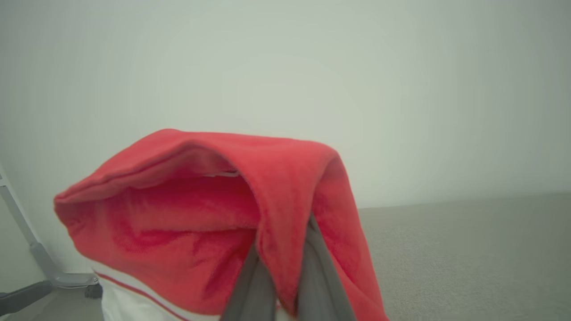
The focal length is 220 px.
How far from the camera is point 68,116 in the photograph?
64.9 cm

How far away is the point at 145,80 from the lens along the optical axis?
61.5 centimetres

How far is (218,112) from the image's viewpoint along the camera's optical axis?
2.120 feet

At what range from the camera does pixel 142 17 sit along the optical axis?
1.830 feet

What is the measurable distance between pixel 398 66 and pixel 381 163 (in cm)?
27.9

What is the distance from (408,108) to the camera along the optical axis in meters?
0.63

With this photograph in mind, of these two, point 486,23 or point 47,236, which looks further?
point 47,236

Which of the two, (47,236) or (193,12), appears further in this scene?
(47,236)

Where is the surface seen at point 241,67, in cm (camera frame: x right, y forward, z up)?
(-11.9, 59.9, 30.2)

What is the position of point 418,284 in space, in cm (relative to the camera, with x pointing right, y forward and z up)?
(21.6, 35.0, -17.3)

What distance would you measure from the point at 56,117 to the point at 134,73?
0.30m

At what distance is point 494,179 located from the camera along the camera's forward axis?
0.72m

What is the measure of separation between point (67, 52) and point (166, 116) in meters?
0.32

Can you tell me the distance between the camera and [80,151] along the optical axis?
689 mm

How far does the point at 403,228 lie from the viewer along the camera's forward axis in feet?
1.68

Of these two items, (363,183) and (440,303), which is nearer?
(440,303)

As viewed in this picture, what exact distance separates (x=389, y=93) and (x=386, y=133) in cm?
11.3

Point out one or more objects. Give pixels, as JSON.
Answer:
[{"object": "cloth", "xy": [267, 214]}]
